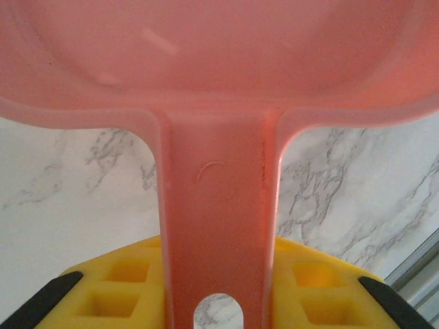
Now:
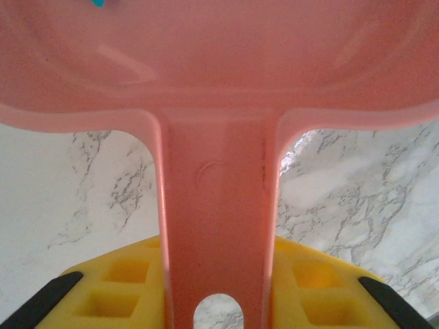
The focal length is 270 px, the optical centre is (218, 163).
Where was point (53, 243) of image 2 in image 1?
[13, 202]
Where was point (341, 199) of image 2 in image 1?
[295, 173]
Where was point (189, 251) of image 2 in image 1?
moved
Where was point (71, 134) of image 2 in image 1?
hidden
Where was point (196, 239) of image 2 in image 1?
moved
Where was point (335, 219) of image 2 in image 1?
[289, 193]
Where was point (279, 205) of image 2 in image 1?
hidden
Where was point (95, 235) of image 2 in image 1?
[63, 195]
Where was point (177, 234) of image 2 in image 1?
moved
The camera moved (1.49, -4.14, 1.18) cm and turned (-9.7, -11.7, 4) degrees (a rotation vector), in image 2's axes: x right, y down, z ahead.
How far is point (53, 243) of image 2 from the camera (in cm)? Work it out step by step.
Match in image 1: (13, 202)
Lens distortion: small
Corrected for the turn = (13, 202) rotated by (9.7, 11.7, -4) degrees = (92, 165)
Parallax in y = 165 - 243 = -78 px
Pixels from centre = 165 - 163 = 2 px
Depth = (focal length * move down - pixels from centre * move ahead) / parallax = (270 * (-4.14) - 2 * 1.18) / (-78) = (-1117.8 - 2.36) / (-78) = -1120.16 / (-78) = 14.4 cm
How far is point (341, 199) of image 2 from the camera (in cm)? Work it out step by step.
Match in image 1: (295, 173)
Lens distortion: small
Corrected for the turn = (295, 173) rotated by (9.7, 11.7, -4) degrees = (359, 118)
Parallax in y = 118 - 199 = -81 px
Pixels from centre = 118 - 163 = -45 px
Depth = (focal length * move down - pixels from centre * move ahead) / parallax = (270 * (-4.14) - (-45) * 1.18) / (-81) = (-1117.8 - (-53.1)) / (-81) = -1064.7 / (-81) = 13.1 cm
